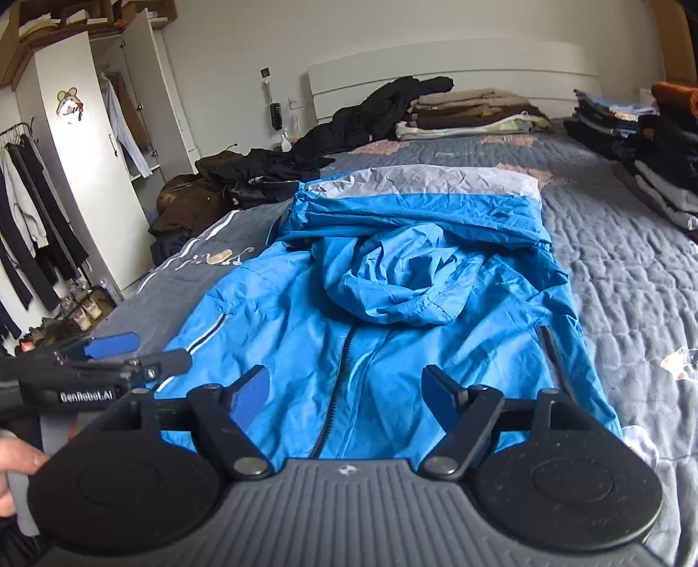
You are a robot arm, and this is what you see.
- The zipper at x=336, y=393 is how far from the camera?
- Maybe 32.1 centimetres.
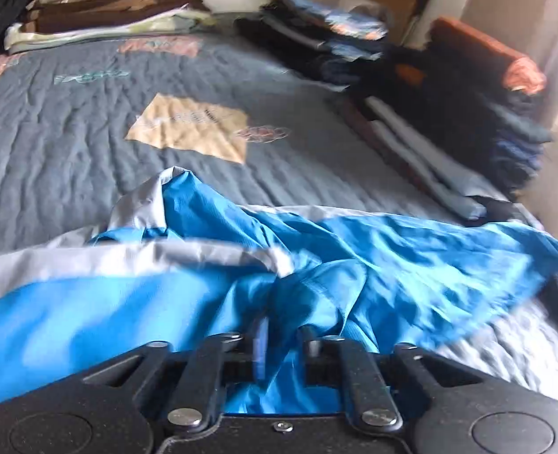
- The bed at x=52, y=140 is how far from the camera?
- Maybe 36.8 centimetres.
